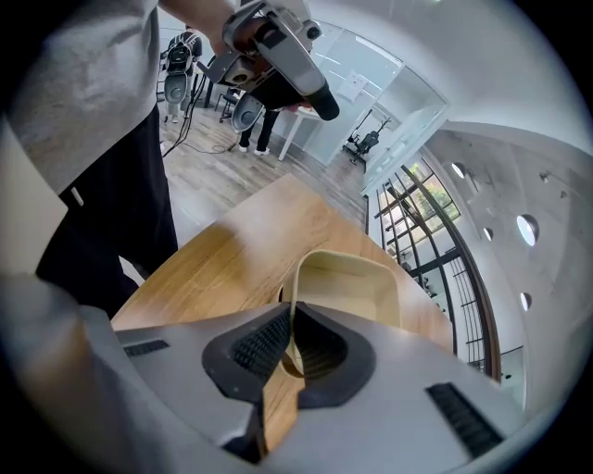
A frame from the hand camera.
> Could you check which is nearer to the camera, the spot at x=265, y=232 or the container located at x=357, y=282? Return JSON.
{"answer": "container located at x=357, y=282"}
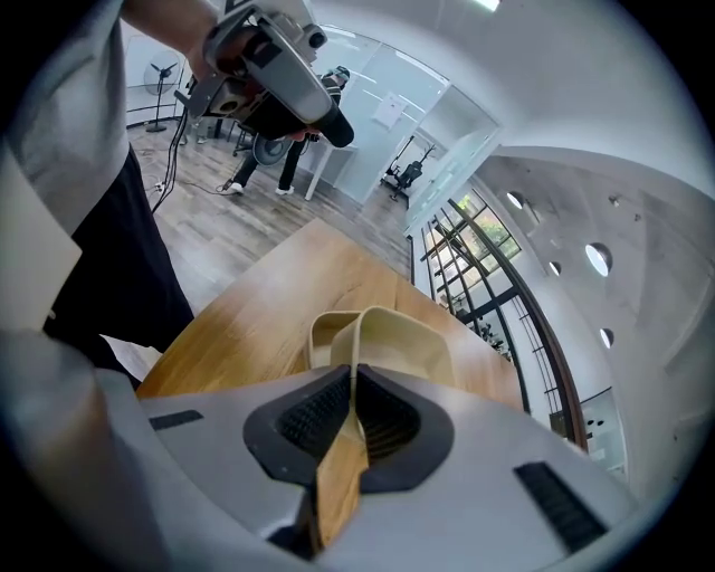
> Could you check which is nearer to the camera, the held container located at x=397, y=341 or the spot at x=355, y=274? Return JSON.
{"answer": "held container located at x=397, y=341"}
